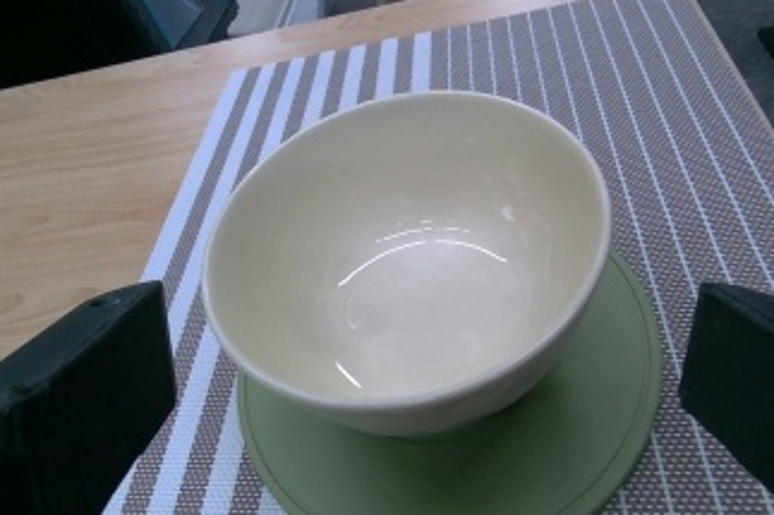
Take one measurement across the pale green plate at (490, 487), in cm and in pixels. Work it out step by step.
True span ≈ 13.6 cm
Opposite edges: (275, 497), (659, 374)
Apparent span = √((659 − 275)² + (497 − 374)²) = 403 px
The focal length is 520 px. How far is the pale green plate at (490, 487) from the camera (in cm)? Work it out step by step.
Depth = focal length × true span ÷ apparent span = 520 × 13.6 ÷ 403 = 17.5 cm
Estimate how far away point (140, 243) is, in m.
0.290
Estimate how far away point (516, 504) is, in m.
0.159
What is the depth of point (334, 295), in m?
0.204
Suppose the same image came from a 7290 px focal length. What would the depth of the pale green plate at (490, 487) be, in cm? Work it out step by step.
Depth = focal length × true span ÷ apparent span = 7290 × 13.6 ÷ 403 = 246.0 cm
